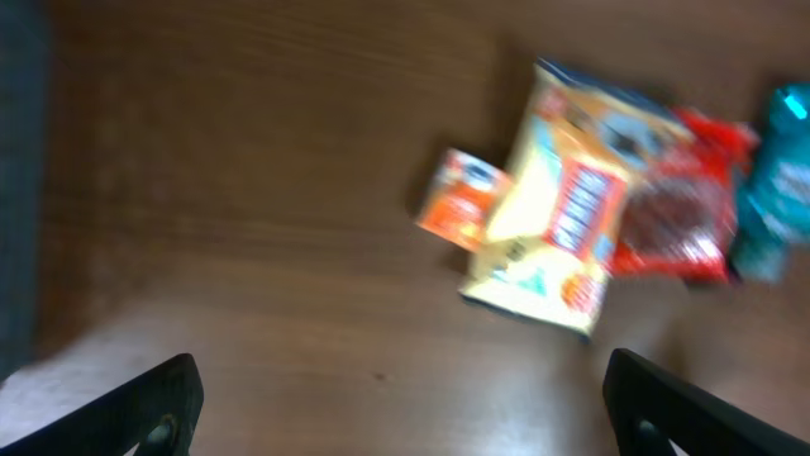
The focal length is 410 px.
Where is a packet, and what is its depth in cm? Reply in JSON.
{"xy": [598, 132], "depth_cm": 33.5}
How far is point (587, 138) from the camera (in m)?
0.33
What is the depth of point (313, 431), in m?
0.39
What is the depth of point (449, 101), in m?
0.37
